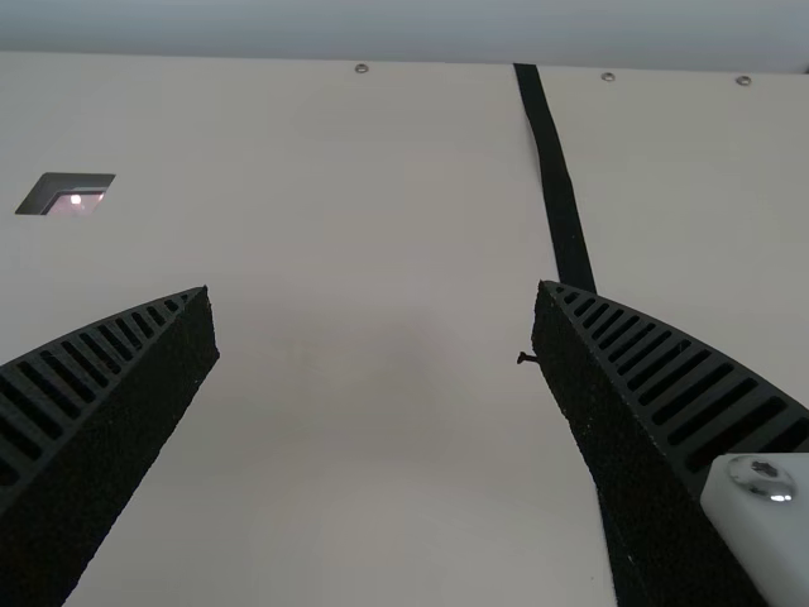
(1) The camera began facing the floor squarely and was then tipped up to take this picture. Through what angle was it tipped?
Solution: About 37 deg.
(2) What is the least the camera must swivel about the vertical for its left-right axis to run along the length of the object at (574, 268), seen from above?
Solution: About 88 deg.
